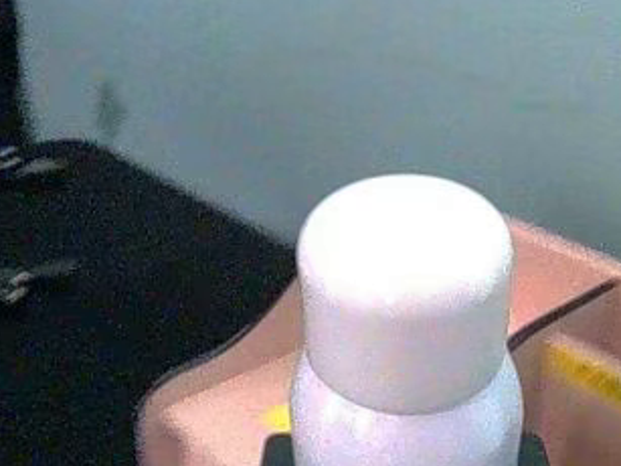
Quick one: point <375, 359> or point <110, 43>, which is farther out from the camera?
point <110, 43>
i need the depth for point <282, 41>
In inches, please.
24.3
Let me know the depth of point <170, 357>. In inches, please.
21.1
